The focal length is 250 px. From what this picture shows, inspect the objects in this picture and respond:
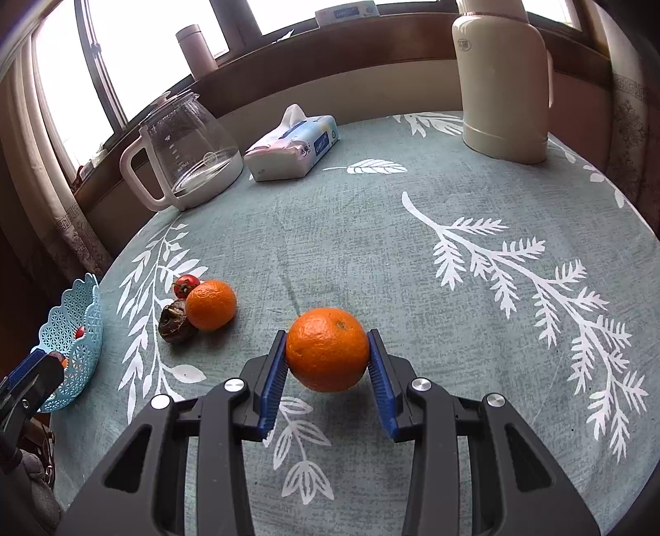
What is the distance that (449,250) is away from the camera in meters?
0.16

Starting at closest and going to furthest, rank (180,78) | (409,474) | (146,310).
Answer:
(409,474), (146,310), (180,78)

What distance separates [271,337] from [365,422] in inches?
3.27

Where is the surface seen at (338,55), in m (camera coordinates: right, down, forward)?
(0.020, -0.433, 0.369)

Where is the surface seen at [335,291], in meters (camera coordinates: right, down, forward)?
(0.005, 0.013, 0.171)

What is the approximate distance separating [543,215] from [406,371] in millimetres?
188

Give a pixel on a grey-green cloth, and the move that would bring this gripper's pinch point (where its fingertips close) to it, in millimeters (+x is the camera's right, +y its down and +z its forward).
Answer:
(330,230), offset (1, -72, 85)

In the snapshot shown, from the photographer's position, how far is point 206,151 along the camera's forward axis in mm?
348

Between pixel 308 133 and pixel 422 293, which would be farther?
pixel 308 133

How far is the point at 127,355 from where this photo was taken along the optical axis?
0.618 feet

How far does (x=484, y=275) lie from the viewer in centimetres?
14.0

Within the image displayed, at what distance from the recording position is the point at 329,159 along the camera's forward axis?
327 millimetres

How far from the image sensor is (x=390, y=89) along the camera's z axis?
1.337 feet

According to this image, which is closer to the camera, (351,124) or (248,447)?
(248,447)

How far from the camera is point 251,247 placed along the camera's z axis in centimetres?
23.2

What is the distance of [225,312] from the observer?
16.7 centimetres

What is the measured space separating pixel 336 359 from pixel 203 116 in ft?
1.38

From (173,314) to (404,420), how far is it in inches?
7.08
